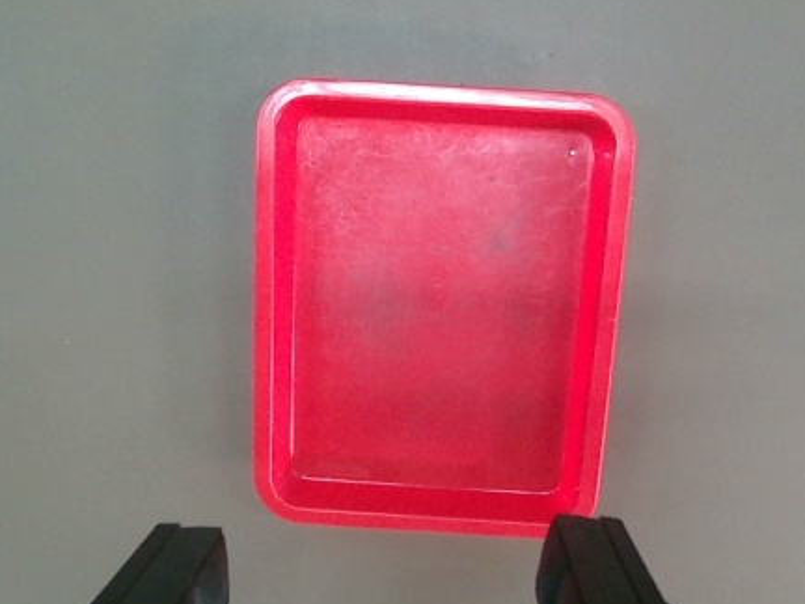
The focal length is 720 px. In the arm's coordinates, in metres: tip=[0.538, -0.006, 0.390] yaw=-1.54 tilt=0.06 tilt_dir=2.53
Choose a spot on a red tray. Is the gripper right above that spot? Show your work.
Red tray: pixel (442, 306)
Where the gripper would land: (435, 299)
Gap right in the picture ≈ 0.005 m
Gap up in the picture ≈ -0.006 m
Picture right, in the arm's axes = (cos(yaw), sin(yaw)) = (cos(-1.54), sin(-1.54)) = (0.031, -1.000)
Picture up, in the arm's axes = (-sin(yaw), cos(yaw)) = (1.000, 0.031)
Move = gap right × picture right + gap up × picture up = 0.005 × (0.031, -1.000) + (-0.006) × (1.000, 0.031) = (-0.006, -0.005) m
New position = tip + move = (0.538, -0.006) + (-0.006, -0.005) = (0.532, -0.011) m
Length of the move = √((-0.006)² + (-0.005)²) = 0.008 m
Lined up (within 0.02 m)? 0.008 < 0.02, so yes
